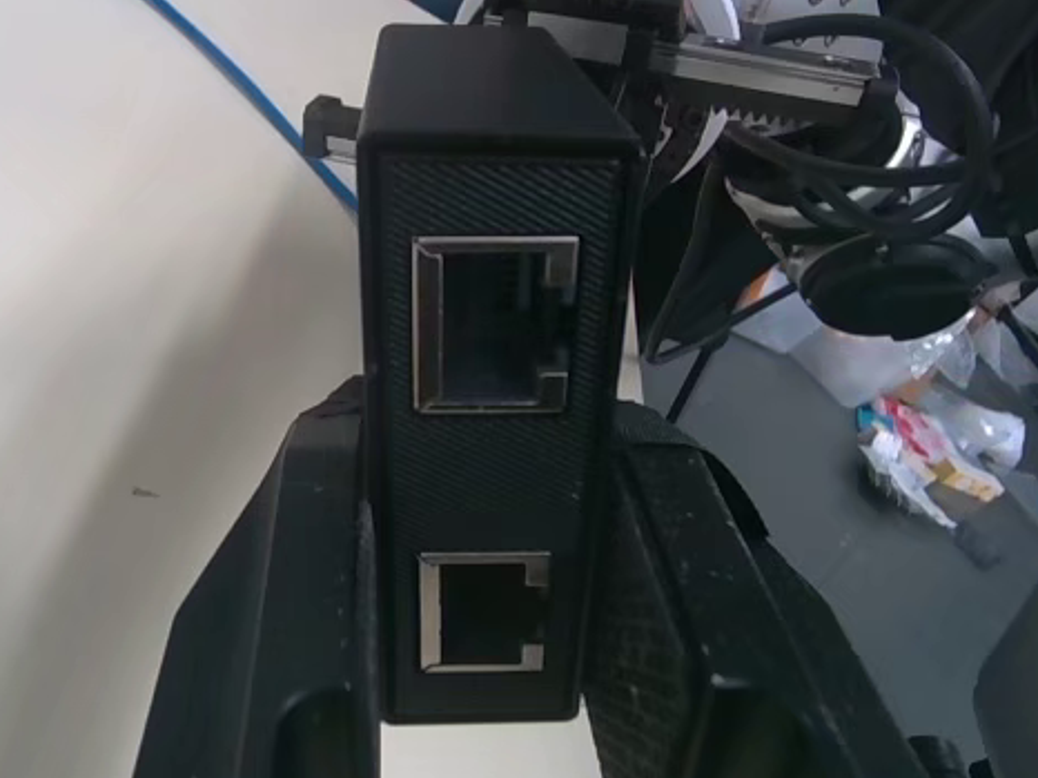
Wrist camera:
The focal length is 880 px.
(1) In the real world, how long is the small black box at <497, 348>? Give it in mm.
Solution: 73
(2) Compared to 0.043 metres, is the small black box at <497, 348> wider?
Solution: Nope
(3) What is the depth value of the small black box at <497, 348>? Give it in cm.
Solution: 7.2
